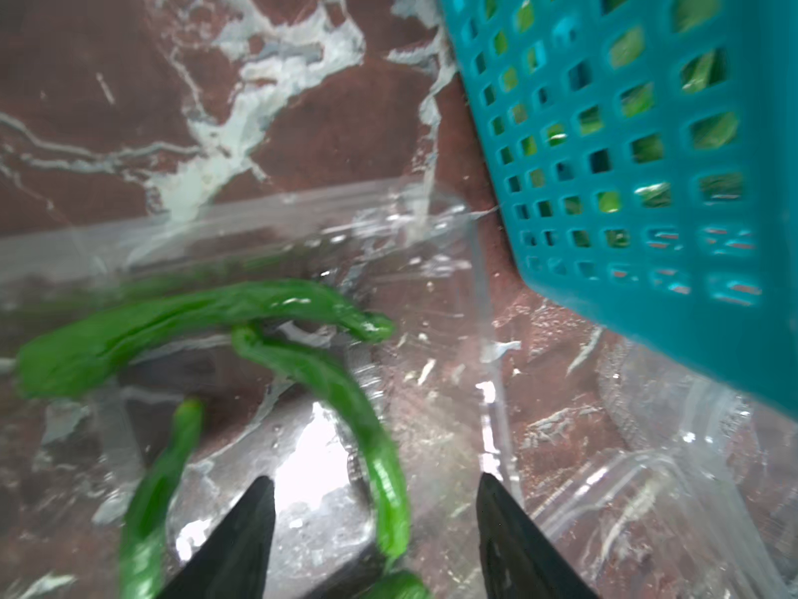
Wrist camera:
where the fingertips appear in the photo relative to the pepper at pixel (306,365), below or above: below
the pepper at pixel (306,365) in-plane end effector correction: 24 millimeters to the left / 15 millimeters up
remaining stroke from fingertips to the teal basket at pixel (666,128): 20 millimeters
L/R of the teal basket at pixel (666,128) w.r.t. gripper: right
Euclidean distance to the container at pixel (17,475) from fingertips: 106 millimeters
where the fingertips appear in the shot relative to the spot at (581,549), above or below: above
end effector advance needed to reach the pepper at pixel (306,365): 33 millimeters
